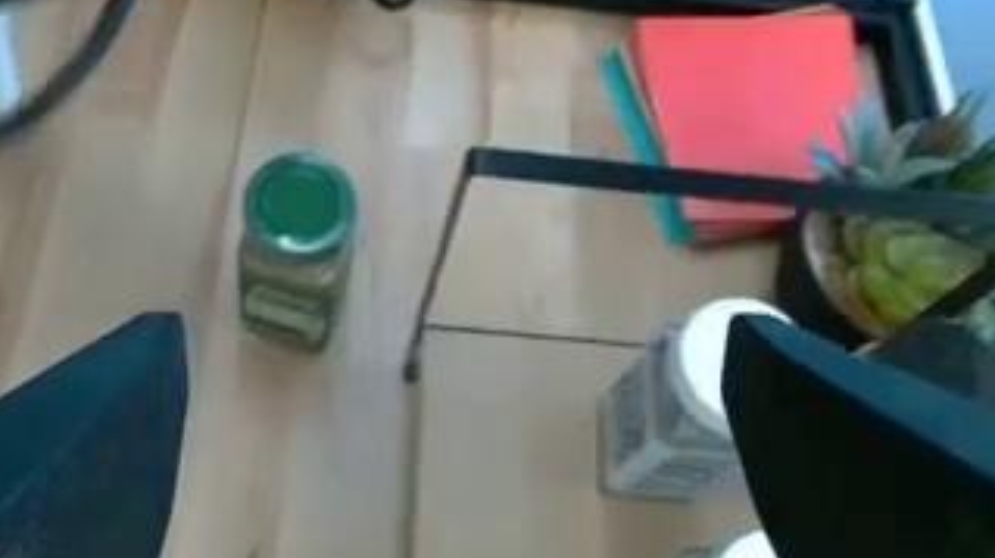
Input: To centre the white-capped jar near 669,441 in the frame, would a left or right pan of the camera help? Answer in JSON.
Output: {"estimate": "right"}
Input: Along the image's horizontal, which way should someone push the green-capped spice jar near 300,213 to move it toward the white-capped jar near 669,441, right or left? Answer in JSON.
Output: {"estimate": "right"}
